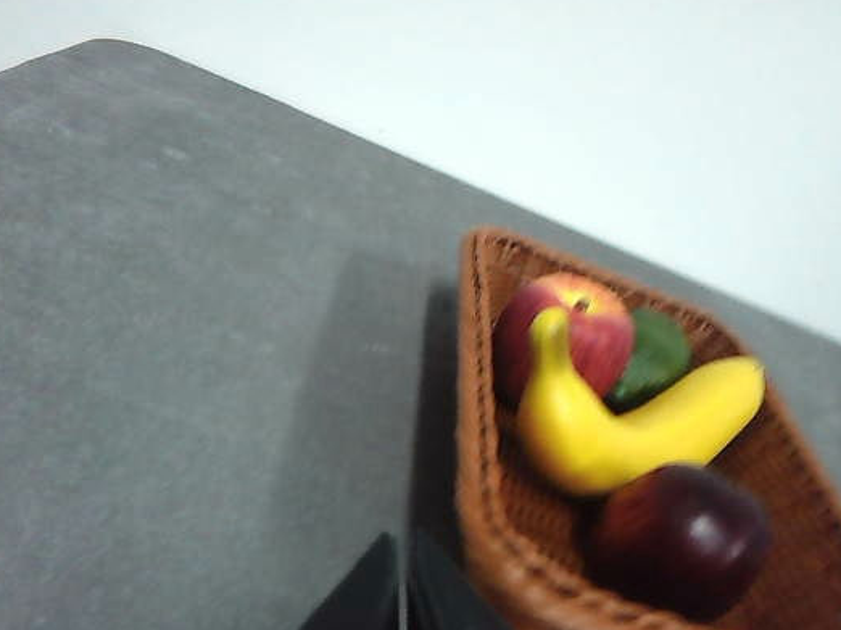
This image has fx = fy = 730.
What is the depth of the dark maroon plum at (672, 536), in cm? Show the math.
True size ≈ 6.7 cm
Opposite edges: (600, 503), (757, 575)
Size in the image = √((757 − 600)² + (575 − 503)²) = 173 px
Depth = focal length × true size / size in the image = 730 × 6.7 / 173 = 28.3 cm
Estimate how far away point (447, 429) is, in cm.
37.2
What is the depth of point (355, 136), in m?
0.695
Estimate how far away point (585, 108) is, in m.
0.671
